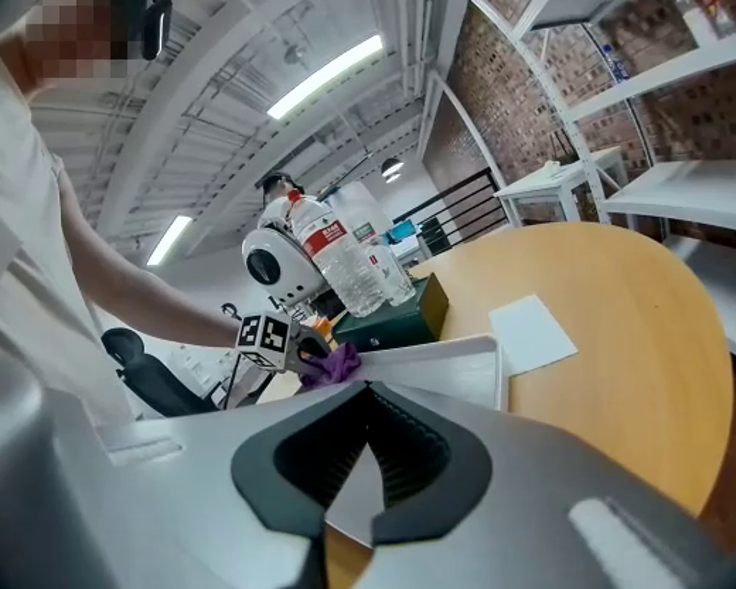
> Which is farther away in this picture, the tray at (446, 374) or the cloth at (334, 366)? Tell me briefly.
That's the cloth.
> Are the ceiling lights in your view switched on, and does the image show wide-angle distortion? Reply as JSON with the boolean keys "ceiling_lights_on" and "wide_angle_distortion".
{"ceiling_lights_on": true, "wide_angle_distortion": true}
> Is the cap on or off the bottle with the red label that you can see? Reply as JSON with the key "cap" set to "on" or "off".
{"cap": "on"}
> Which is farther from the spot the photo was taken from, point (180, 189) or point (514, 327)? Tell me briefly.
Point (180, 189) is the more distant one.
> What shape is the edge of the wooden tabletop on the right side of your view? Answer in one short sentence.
The tabletop has a rounded, curved edge.
